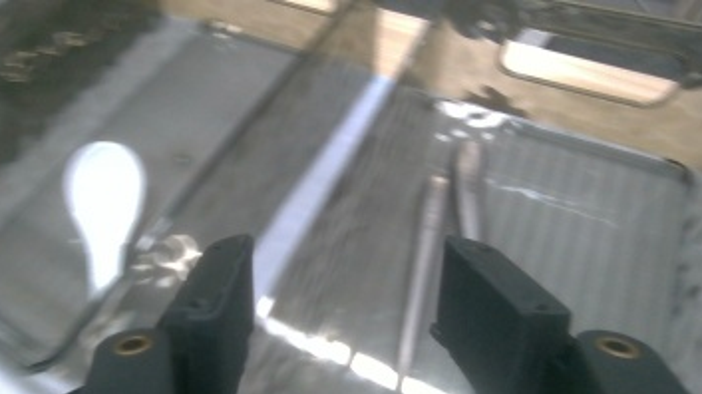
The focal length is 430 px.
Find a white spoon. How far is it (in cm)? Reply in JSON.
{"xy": [104, 184], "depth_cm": 24.6}
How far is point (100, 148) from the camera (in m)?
0.250
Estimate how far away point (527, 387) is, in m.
0.072
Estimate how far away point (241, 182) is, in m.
0.198
